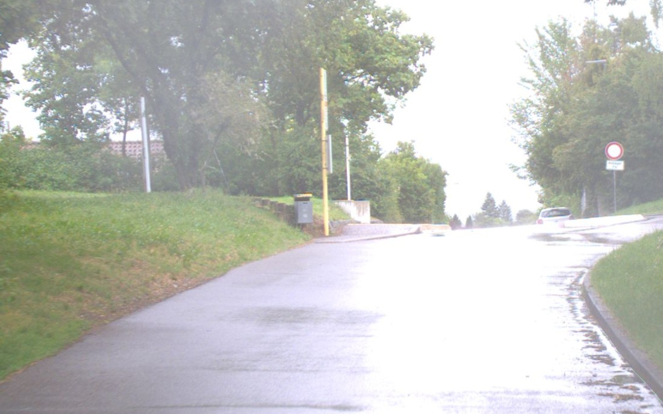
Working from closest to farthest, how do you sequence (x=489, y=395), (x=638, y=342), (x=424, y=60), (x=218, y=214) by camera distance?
(x=489, y=395), (x=638, y=342), (x=218, y=214), (x=424, y=60)

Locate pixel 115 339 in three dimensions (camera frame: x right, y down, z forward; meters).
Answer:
(-1.91, 1.16, 18.35)

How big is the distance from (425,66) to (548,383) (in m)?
47.7

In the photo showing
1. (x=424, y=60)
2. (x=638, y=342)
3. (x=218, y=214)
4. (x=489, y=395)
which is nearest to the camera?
(x=489, y=395)

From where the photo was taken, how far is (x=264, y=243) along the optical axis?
1333 inches

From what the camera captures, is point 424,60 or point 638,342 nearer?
point 638,342

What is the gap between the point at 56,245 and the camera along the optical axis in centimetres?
2562

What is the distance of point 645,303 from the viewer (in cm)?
2013

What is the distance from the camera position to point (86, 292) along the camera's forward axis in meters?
22.4

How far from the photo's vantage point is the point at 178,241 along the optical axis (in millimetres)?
29827

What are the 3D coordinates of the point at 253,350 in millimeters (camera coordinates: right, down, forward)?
(-662, 1204, 17459)

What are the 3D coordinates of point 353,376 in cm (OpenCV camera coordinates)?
(16, 124, 1516)

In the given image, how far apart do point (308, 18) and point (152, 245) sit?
1555 cm

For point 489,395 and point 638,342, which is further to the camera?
point 638,342

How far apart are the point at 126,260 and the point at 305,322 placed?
6.20 m

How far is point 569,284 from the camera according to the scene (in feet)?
85.4

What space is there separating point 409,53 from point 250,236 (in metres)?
28.6

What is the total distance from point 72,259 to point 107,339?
5914 mm

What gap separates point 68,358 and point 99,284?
6.94m

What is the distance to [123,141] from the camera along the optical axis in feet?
215

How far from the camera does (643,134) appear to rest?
2705 inches

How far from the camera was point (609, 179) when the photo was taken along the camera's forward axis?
7597 cm
